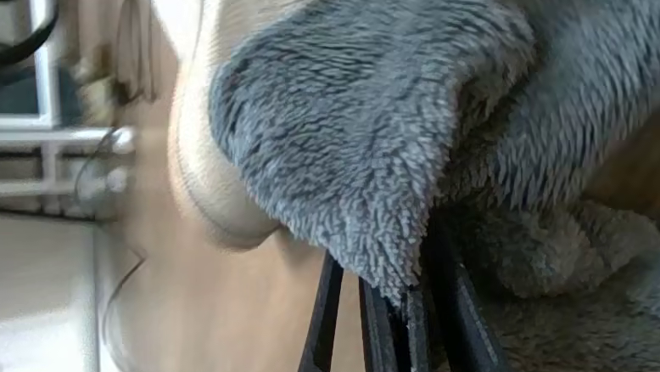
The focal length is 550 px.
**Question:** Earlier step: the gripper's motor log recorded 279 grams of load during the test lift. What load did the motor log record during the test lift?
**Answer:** The motor log recorded a load of 279 grams.

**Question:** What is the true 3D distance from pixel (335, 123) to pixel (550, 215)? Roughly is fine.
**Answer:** ~0.05 m

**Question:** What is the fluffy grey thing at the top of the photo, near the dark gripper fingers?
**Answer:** It is a soft, fuzzy piece of fabric, like a towel or blanket.

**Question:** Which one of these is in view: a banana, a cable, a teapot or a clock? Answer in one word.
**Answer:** Cable

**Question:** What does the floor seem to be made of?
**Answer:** Wood or wood-look material

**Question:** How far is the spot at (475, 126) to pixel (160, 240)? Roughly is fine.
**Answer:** ~0.96 m

